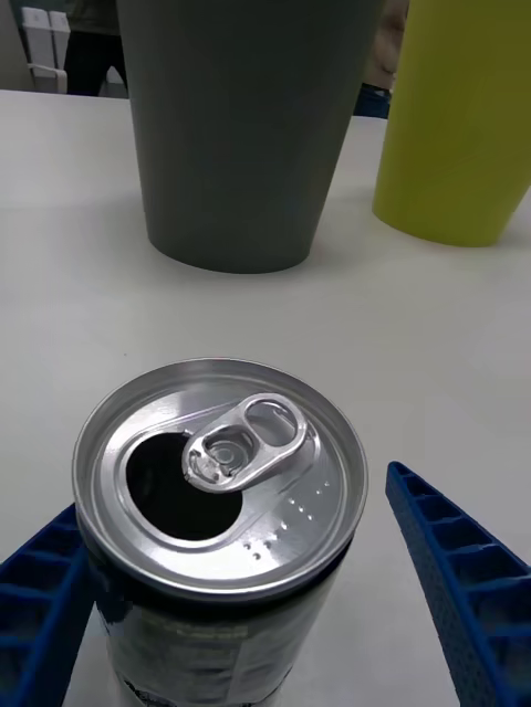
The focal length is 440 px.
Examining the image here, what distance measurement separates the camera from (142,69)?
285mm

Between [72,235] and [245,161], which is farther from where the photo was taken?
[72,235]

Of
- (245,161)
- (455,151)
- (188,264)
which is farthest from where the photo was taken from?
(455,151)

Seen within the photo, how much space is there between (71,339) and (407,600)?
22.8 cm

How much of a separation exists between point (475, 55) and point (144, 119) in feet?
0.959

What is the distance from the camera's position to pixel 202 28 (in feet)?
0.828

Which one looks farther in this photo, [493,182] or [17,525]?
[493,182]

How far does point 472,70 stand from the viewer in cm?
38.1

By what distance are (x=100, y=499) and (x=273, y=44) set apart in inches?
11.09

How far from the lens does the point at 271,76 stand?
0.269 m

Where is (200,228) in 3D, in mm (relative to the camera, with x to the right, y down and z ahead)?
(-49, -100, 339)

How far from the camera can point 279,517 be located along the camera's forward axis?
74mm

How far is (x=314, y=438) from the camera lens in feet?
0.283

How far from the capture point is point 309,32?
10.12 inches

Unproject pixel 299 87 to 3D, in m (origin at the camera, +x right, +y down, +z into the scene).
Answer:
(0.023, -0.172, 0.277)

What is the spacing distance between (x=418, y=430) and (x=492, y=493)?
0.157ft

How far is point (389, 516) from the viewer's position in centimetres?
19.8

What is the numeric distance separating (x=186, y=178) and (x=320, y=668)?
30.1cm

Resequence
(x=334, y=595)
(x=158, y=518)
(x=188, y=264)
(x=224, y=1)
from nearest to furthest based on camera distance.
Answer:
(x=158, y=518), (x=334, y=595), (x=224, y=1), (x=188, y=264)

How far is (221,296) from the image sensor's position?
33.2cm

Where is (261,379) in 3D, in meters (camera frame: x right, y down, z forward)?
(-0.001, 0.005, 0.097)

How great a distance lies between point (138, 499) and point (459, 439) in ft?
0.708

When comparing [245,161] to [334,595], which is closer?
[334,595]
